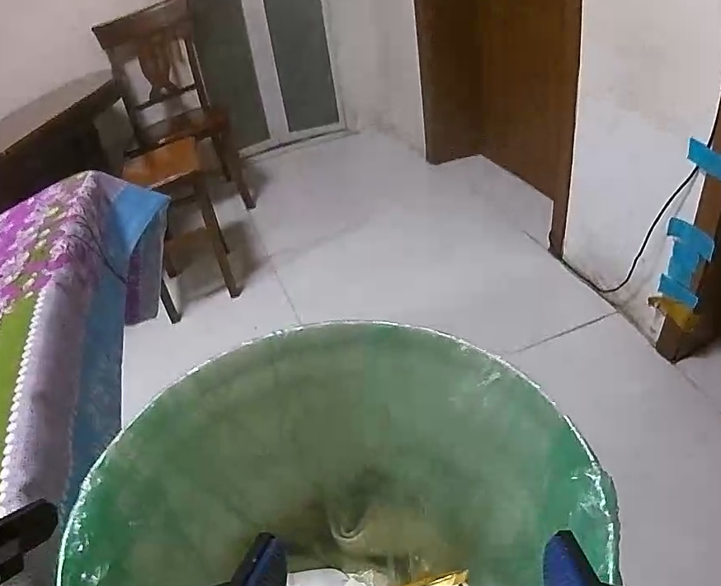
How far away from the viewer does the spot at (278, 142) sit? Tell me briefly. 2636 mm, roughly.
Guess how far the spot at (569, 320) is from the lens. Tell me briefly. It's about 1315 mm away.
Depth to the spot at (120, 498), please. Tell me briefly. Close to 223 mm.
Out of the spot at (527, 231) and the spot at (654, 460), which one is the farther away? Tell me briefly. The spot at (527, 231), by depth.
dist the spot at (278, 142) to the spot at (654, 460)? Tell me briefly. ~2334 mm
quick q: the spot at (455, 462) under 500 mm from the cam? Return a boolean. true
Give me the depth of the spot at (100, 435). Tell me briefly. Around 332 mm.
What distance separates the spot at (100, 435) from the spot at (120, 498)? Tell me briefly. About 129 mm.
